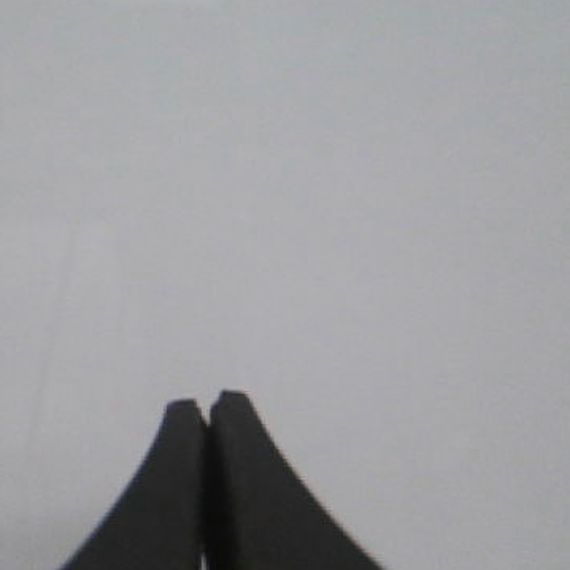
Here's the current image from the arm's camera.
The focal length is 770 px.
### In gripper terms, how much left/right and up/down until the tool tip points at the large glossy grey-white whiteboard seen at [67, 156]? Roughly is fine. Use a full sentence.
To line the gripper up with the large glossy grey-white whiteboard seen at [67, 156], it should move 2 inches left and 0 inches up.

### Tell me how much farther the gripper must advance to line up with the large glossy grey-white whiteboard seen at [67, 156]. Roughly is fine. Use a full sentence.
The axial distance from the jaws to the large glossy grey-white whiteboard seen at [67, 156] is 7 inches.

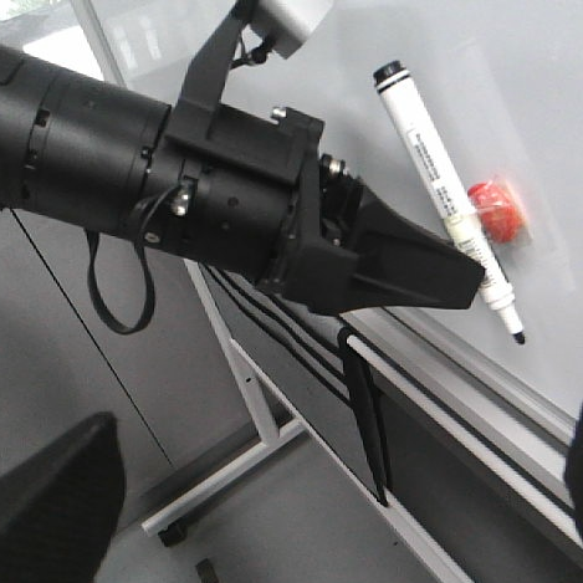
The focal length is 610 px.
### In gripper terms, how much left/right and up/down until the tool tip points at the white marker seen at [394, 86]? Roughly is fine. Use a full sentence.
To line the gripper up with the white marker seen at [394, 86], it should move 1 inch right and 2 inches up.

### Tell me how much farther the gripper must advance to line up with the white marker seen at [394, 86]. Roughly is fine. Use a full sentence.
The axial distance from the jaws to the white marker seen at [394, 86] is 7 inches.

